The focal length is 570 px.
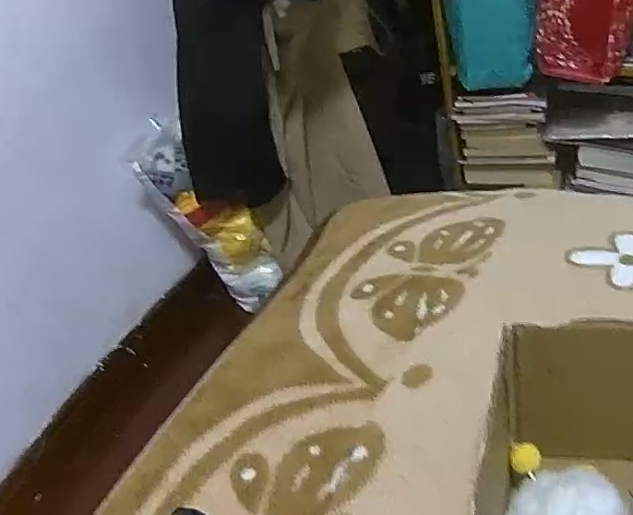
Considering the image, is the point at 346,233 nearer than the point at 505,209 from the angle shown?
No

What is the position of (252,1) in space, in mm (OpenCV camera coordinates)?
(-143, -484, 1004)

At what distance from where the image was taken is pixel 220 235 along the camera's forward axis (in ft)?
4.060

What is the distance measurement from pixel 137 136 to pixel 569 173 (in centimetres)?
94.6

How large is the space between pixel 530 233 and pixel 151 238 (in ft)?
3.127

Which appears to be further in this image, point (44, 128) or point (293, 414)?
point (44, 128)

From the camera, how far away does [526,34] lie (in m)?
0.981

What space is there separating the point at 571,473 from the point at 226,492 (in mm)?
234

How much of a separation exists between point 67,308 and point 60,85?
44.4 centimetres

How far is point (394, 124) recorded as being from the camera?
48.34 inches

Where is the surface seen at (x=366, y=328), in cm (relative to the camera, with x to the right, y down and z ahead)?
(4.2, 6.0, 48.0)

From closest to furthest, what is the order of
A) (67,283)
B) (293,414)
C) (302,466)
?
(302,466), (293,414), (67,283)

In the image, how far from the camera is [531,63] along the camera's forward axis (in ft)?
3.361

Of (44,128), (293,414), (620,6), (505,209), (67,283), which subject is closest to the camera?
(293,414)

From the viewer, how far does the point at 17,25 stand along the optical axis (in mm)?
914

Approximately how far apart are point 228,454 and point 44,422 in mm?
860

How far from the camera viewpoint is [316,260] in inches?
24.43

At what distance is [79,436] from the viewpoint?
3.634ft

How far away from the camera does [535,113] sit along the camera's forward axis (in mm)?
1080

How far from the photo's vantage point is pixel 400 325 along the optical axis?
0.471 meters

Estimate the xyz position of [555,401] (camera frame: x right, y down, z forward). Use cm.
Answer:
(12.4, 7.4, 27.1)

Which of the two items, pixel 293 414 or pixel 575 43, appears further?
pixel 575 43

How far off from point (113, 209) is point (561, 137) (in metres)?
0.951
